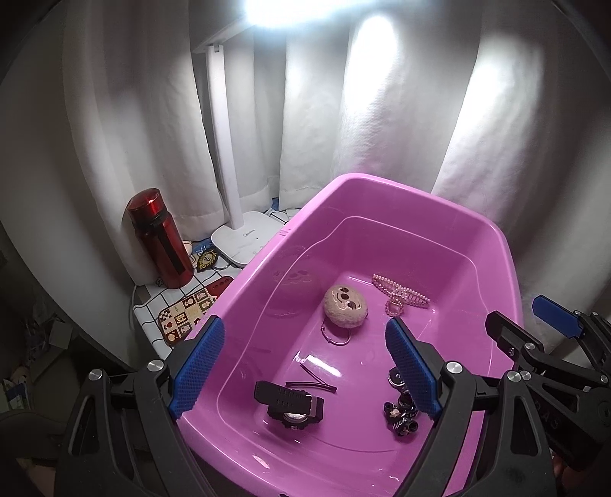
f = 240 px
In the actual world, the white desk lamp at <244, 237> is how far from the surface at <357, 363>? [mm] Answer in a sentence. Not visible? Then just say can't see it. Answer: Measured point to point, the white desk lamp at <244, 237> and the surface at <357, 363> are 326 mm apart.
So how far away from us is the purple plastic tub at <508, 260> in this picture? [mm] Answer in a sentence. Not visible? Then just say can't see it. Answer: The purple plastic tub at <508, 260> is at a depth of 197 mm.
In the actual world, the checked patterned cloth at <183, 310> is how far from the surface at <341, 157>? [mm] Answer in a sentence. Not visible? Then just say can't see it. Answer: The segment joining the checked patterned cloth at <183, 310> and the surface at <341, 157> has a length of 362 mm.
Can you measure the surface at <418, 281> to the surface at <228, 283>? [mm] Answer in a sentence. Answer: The actual distance between the surface at <418, 281> and the surface at <228, 283> is close to 334 mm.
Let me know the depth of the surface at <331, 309>. [mm] Answer in a sentence. Answer: Measured from the camera, the surface at <331, 309> is 329 mm away.
Locate the red bottle with one point. Not visible? Then just say can't see it. Answer: <160, 237>
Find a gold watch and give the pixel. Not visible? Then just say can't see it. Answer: can't see it
